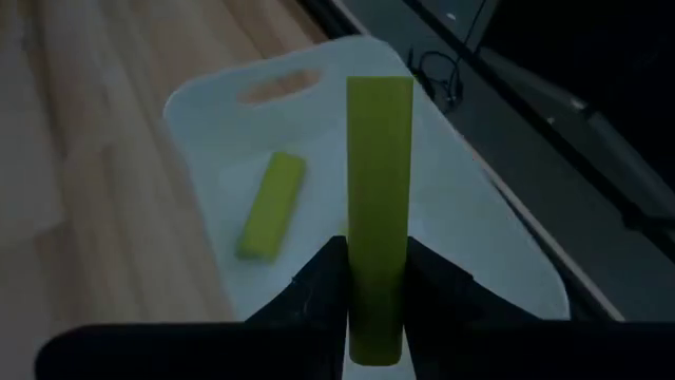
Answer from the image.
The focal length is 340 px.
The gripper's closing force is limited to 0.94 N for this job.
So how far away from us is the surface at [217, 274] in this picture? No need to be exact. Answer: 22cm
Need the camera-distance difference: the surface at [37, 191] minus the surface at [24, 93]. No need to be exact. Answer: -4cm
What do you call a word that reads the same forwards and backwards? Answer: A palindrome
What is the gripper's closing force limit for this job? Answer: The closing force is limited to 0.94 N.
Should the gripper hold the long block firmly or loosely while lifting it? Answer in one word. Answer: Firmly
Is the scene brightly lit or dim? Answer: It is dim.
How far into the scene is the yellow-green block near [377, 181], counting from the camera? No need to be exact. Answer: 8cm
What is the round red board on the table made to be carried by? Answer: The board is pale and roughly rectangular, with a handle slot.
